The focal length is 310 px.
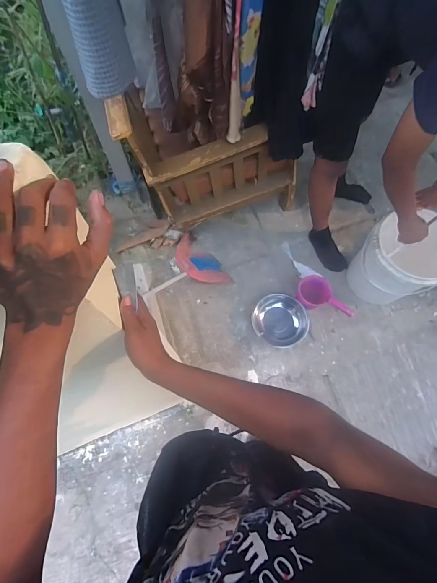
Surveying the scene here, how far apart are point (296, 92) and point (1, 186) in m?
1.00

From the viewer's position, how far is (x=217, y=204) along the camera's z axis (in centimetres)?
148.7

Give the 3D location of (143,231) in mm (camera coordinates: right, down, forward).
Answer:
(-388, -313, 1560)

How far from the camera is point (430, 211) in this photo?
120.1 centimetres

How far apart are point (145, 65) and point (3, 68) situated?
2.206 ft

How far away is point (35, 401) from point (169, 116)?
1277 mm

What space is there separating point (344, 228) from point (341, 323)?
48.1cm

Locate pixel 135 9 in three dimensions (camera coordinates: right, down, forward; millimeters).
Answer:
(-388, -1321, 1378)

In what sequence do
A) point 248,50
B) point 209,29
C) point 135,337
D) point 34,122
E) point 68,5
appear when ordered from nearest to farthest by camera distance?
point 135,337, point 68,5, point 209,29, point 248,50, point 34,122

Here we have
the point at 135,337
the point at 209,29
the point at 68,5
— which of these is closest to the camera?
the point at 135,337

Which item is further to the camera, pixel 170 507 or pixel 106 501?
pixel 106 501

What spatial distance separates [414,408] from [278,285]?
2.547 ft

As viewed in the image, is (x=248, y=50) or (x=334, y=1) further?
(x=248, y=50)

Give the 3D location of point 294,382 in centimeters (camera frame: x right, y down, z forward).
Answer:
(33.4, 39.7, 139.8)

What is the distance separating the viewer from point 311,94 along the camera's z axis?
0.96 meters

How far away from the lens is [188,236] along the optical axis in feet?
5.26

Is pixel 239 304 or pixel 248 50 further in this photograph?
pixel 239 304

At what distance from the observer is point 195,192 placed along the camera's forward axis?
53.56 inches

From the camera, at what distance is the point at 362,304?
1.43 meters

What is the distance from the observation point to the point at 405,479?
0.30m

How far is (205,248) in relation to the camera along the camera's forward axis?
1.61 meters

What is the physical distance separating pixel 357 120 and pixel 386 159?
27.6 cm

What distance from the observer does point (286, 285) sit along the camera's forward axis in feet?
4.99
